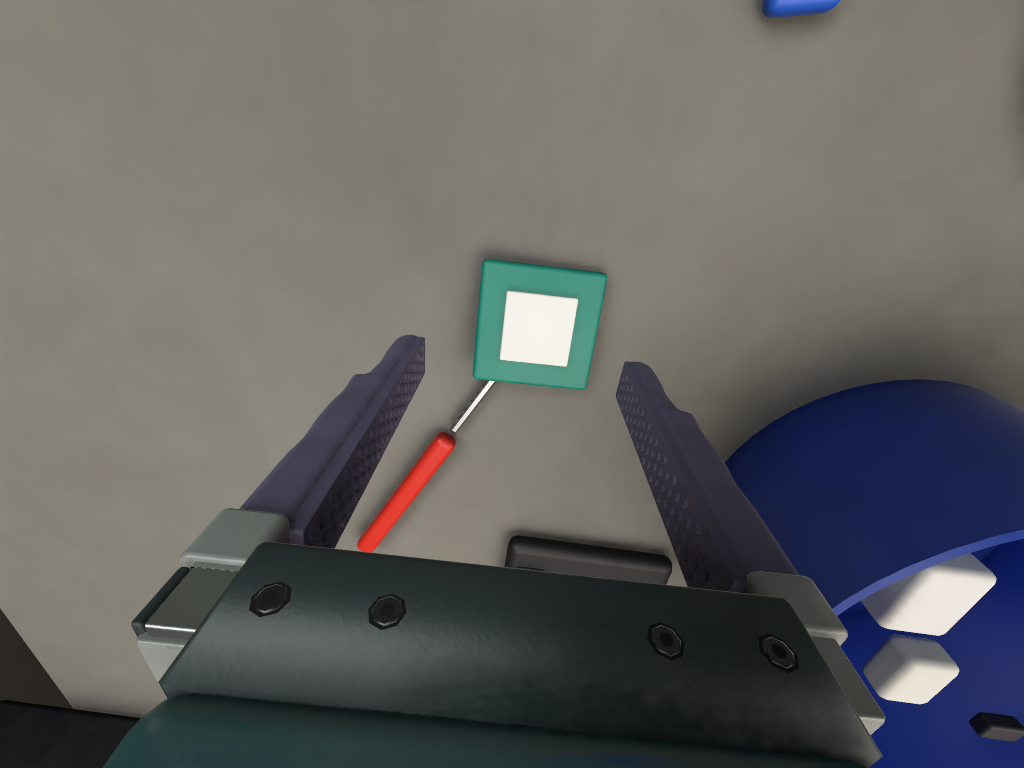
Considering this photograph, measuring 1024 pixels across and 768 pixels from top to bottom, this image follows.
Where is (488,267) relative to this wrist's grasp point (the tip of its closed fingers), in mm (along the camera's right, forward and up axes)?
(-17, 51, 56)

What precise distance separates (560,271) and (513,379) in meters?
0.07

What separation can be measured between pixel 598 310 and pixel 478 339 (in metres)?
0.07

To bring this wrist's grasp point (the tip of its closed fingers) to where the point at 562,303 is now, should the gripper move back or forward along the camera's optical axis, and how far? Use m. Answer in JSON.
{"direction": "forward", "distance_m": 0.057}

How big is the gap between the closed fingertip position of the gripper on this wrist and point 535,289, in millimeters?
73

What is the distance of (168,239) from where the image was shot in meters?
0.23

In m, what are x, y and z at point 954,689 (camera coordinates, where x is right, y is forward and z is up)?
(0.299, 0.274, -0.206)

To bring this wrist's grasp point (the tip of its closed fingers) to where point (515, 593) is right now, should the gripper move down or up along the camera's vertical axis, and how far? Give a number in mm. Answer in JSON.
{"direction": "down", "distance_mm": 37}

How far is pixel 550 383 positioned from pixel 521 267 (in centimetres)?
7.0

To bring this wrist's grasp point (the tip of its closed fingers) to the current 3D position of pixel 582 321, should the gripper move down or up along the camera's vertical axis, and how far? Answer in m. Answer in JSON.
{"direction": "up", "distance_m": 0.029}

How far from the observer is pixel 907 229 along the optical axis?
0.21 metres

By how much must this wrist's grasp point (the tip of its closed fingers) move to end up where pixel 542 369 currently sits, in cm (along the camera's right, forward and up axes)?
(1.4, 7.2, 0.2)

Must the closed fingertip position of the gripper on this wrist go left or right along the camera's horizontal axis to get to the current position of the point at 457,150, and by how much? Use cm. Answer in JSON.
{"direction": "left", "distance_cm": 3.2}

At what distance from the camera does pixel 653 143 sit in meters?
0.20

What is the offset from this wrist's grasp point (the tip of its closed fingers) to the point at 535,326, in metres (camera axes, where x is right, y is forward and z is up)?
(0.009, 0.061, 0.025)

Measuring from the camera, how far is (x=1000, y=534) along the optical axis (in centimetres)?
15.6

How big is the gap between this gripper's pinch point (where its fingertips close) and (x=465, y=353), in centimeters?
9.4

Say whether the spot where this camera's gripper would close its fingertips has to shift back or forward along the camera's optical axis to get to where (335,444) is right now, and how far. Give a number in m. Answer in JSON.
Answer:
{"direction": "back", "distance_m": 0.071}

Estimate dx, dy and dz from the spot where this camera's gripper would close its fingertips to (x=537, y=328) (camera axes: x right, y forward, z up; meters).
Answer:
(0.010, 0.061, 0.024)

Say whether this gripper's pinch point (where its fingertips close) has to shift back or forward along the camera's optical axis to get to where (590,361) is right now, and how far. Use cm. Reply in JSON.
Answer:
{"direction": "forward", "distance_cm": 7.2}
